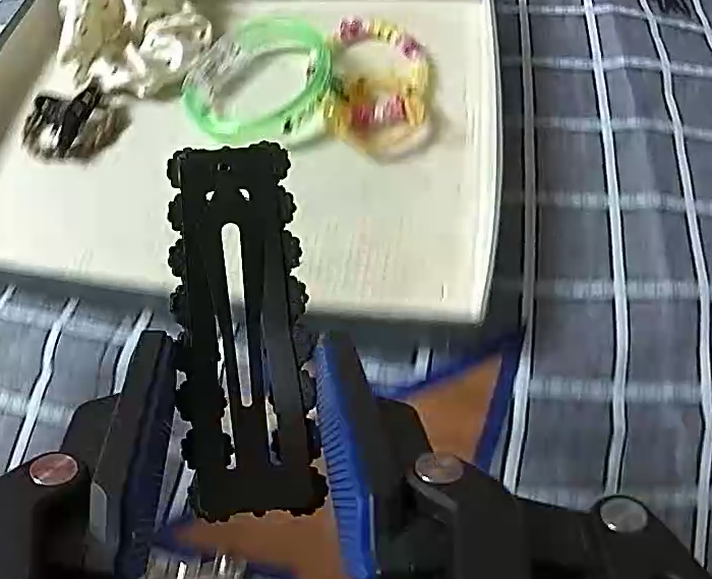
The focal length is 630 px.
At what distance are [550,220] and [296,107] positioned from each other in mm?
126

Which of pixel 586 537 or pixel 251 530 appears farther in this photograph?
pixel 251 530

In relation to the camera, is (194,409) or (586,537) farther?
(194,409)

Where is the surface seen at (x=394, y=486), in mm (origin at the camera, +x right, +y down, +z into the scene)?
(5, 25, 78)

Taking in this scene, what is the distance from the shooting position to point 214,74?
1.010 feet

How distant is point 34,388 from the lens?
0.251 m

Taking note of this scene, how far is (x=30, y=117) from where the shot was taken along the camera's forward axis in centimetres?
31.5

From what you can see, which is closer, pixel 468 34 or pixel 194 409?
pixel 194 409

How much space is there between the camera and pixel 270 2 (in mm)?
344

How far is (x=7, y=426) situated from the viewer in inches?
9.61

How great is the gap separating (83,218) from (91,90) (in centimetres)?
7.5

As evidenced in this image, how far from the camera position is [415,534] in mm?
74

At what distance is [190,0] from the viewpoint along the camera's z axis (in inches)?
13.67

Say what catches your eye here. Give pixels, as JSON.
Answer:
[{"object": "tray", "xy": [473, 234]}, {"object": "long black scalloped hair clip", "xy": [234, 275]}]

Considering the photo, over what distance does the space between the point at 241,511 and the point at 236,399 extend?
2.4cm

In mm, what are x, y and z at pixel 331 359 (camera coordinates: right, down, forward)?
(-4, 12, 109)

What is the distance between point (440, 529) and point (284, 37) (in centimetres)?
29.3

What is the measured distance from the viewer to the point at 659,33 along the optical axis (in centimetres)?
30.5
